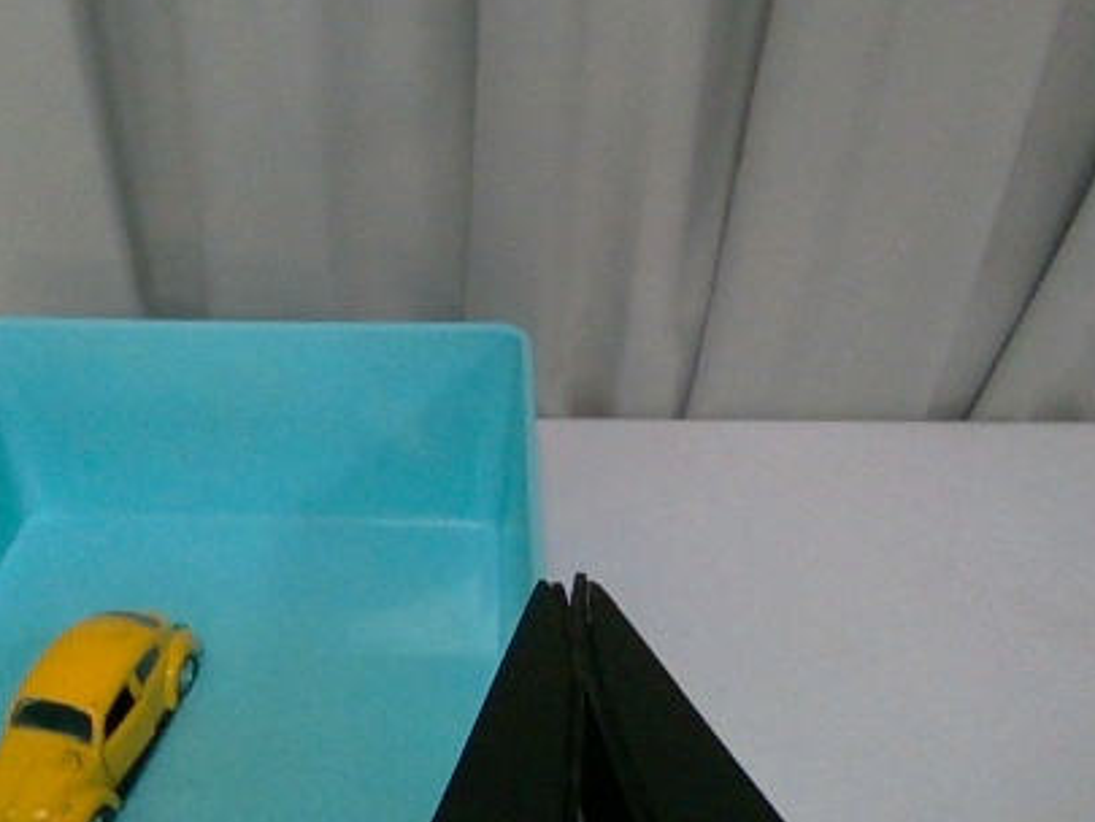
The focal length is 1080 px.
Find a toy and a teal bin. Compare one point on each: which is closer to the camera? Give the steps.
Toy: at (33, 812), depth ~ 33.1 cm
Teal bin: at (304, 488), depth ~ 48.8 cm
Compare the depths: 33.1 < 48.8
Answer: toy
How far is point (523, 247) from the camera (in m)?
0.510
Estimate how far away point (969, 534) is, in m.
0.504
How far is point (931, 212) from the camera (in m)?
0.491
